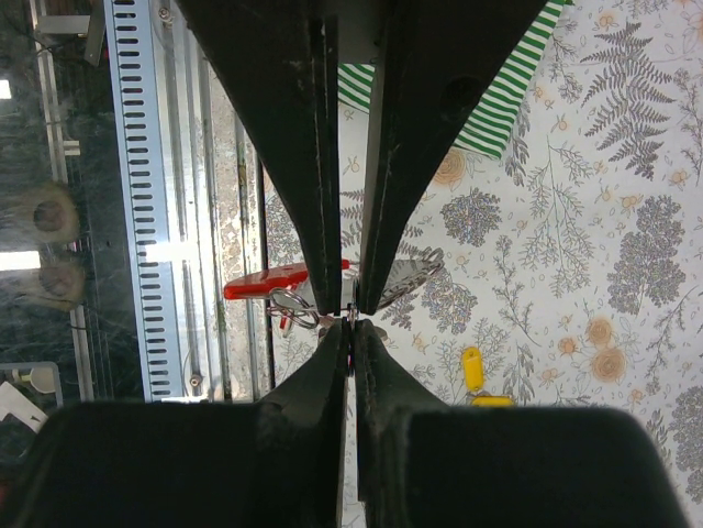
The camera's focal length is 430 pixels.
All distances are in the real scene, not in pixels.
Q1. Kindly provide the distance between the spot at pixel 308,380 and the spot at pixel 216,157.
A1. 37 cm

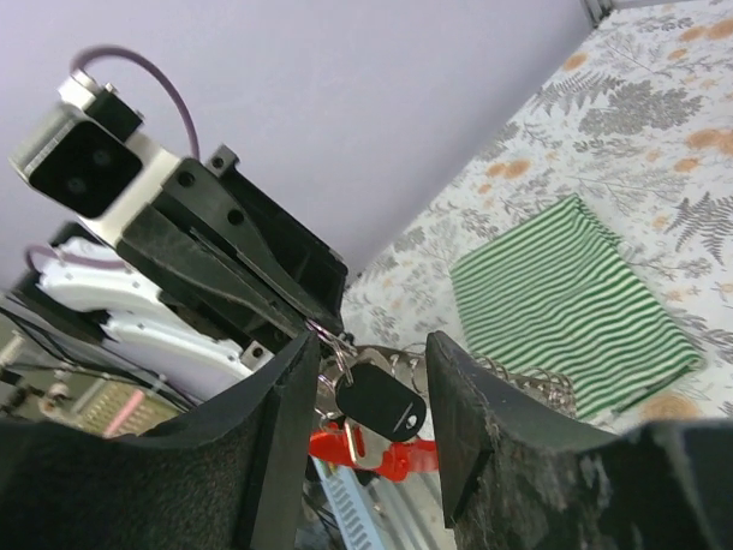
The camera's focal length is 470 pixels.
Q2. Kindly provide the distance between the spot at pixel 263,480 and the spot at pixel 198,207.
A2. 17 cm

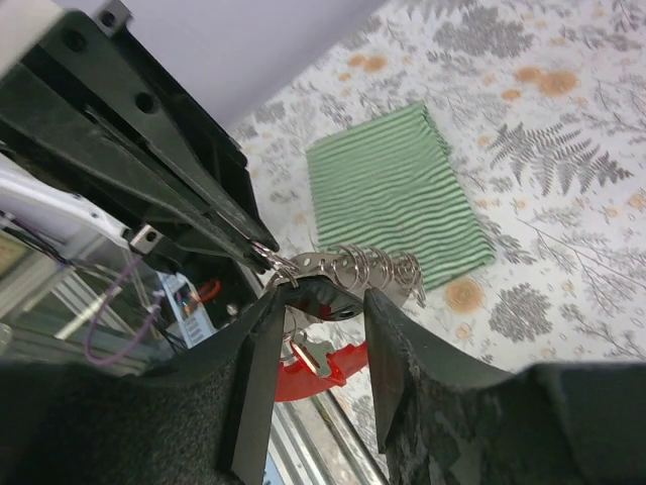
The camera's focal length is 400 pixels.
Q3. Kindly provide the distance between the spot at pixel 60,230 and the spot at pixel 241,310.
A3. 46 cm

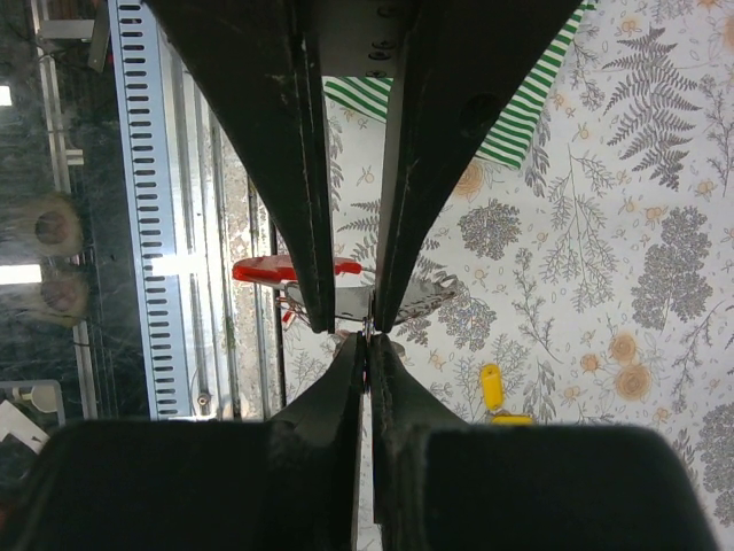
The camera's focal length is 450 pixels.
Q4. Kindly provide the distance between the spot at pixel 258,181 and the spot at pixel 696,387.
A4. 56 cm

